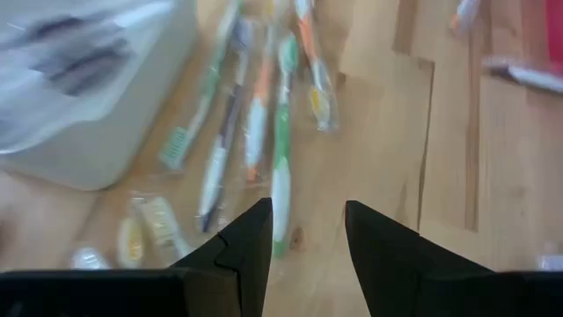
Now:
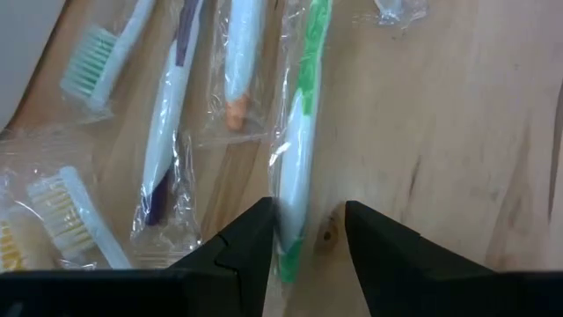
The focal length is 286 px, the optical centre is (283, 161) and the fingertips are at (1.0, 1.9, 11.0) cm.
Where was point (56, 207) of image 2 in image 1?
[155, 217]
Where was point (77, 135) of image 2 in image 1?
[165, 180]
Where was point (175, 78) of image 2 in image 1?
[220, 154]
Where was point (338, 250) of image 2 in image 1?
[302, 248]
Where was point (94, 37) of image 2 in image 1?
[176, 131]
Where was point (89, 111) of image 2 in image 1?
[171, 168]
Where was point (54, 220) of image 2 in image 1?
[153, 224]
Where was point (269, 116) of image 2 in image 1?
[269, 174]
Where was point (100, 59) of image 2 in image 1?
[178, 142]
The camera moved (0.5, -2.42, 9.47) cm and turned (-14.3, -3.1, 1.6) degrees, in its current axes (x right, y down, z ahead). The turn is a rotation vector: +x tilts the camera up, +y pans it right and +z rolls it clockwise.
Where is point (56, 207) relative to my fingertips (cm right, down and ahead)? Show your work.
Same point in image 1: (155, 217)
Lens distortion: small
With the camera's turn undone = (155, 217) rotated by (14.3, 3.1, -1.6) degrees = (176, 148)
Parallax in x = 176 - 56 = 120 px
Pixels from centre = 176 - 283 = -107 px
Depth = (focal length × move right - pixels from centre × move ahead) / parallax = (286 × 0.5 - (-107) × 9.47) / 120 = (143 - (-1013.29)) / 120 = 1156.29 / 120 = 9.6 cm
Right of the camera = (x - centre x) × depth / focal length = (56 - 283) × 9.6 / 286 = -7.6 cm
Down from the camera = (y - centre y) × depth / focal length = (207 - 161) × 9.6 / 286 = 1.5 cm
From the fingertips = (right, down, depth) - fingertips = (-7.6, 1.5, 9.6) - (1.0, 1.9, 11.0) = (-8.6, -0.4, -1.4) cm
Would the fingertips close on that exact spot? no
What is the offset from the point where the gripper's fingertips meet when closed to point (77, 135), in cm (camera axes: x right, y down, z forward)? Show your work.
Same point in image 1: (165, 180)
Lens distortion: small
With the camera's turn undone = (165, 180) rotated by (14.3, 3.1, -1.6) degrees = (181, 111)
Parallax in x = 181 - 77 = 104 px
Pixels from centre = 181 - 283 = -102 px
Depth = (focal length × move right - pixels from centre × move ahead) / parallax = (286 × 0.5 - (-102) × 9.47) / 104 = (143 - (-965.94)) / 104 = 1108.94 / 104 = 10.7 cm
Right of the camera = (x - centre x) × depth / focal length = (77 - 283) × 10.7 / 286 = -7.7 cm
Down from the camera = (y - centre y) × depth / focal length = (135 - 161) × 10.7 / 286 = -1.0 cm
From the fingertips = (right, down, depth) - fingertips = (-7.7, -1.0, 10.7) - (1.0, 1.9, 11.0) = (-8.7, -2.9, -0.3) cm
Would the fingertips close on that exact spot? no
